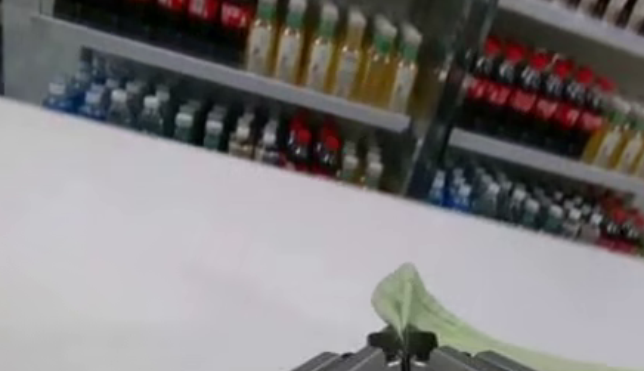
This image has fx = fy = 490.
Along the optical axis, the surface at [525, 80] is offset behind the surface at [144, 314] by 0.9 metres.
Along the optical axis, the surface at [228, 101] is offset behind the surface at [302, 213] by 1.0 metres.
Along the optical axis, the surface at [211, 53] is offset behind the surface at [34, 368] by 0.9 metres.
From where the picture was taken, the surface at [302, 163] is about 1.3 metres away.
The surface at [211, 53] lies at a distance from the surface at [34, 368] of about 1.0 metres.
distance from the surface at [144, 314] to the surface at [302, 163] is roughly 1.0 metres
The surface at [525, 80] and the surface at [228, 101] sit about 0.8 metres from each other.
